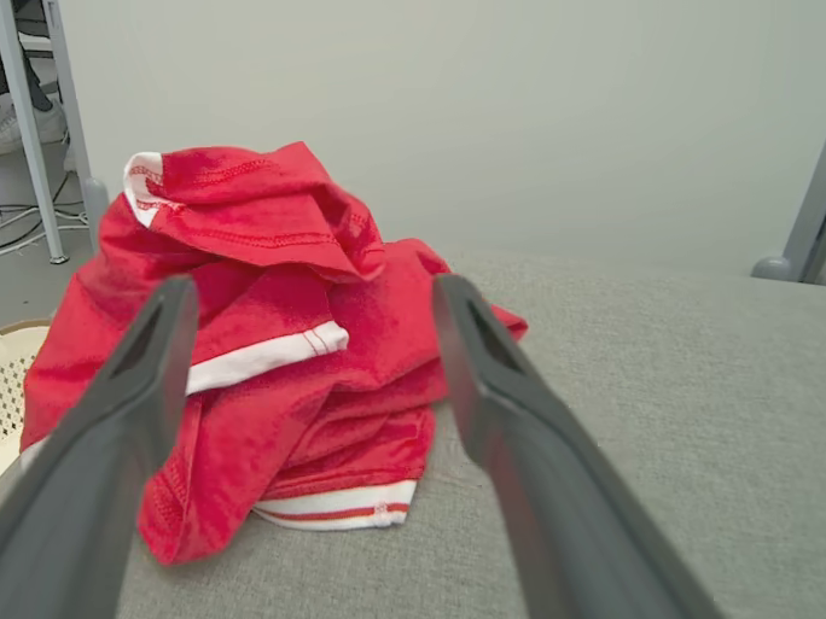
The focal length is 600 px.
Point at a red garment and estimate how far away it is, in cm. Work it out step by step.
Position in the image: (319, 377)
Opposite edges: (162, 562), (337, 187)
Size in the image = √((337 - 162)² + (562 - 187)²) = 414 px
Actual size ≈ 16.9 cm
Distance from the camera = focal length · actual size / size in the image = 600 · 16.9 / 414 = 24.5 cm
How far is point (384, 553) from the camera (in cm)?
23.4
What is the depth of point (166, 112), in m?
0.861
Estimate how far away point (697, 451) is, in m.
0.269
